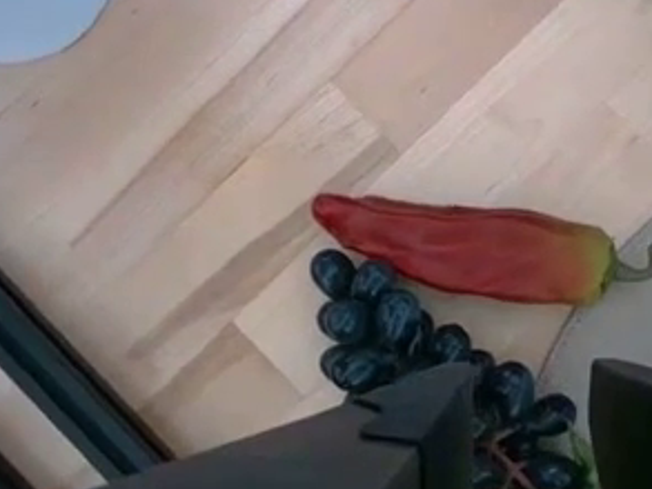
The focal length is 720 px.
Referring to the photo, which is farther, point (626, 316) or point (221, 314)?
point (221, 314)

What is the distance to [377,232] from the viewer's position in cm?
29.5

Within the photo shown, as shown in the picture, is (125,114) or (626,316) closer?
(626,316)

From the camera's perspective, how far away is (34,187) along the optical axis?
348 mm

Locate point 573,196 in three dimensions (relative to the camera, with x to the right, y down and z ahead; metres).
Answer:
(0.110, -0.022, 0.309)

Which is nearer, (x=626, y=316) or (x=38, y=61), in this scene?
(x=626, y=316)

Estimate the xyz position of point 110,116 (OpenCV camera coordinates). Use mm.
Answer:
(-94, -57, 346)

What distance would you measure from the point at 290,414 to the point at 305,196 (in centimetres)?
9.6

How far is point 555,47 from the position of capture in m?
0.316

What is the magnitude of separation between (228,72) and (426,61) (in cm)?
8.9

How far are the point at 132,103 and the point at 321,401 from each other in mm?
158

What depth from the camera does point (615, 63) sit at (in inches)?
12.26

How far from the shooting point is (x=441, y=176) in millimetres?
319

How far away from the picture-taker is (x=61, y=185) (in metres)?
0.346

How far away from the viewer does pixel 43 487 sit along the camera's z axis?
33.0cm

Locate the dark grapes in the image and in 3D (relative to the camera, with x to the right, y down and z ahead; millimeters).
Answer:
(386, 323), at (24, 30, 276)

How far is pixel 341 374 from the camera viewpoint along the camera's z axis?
0.280 m

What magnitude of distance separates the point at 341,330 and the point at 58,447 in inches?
5.51
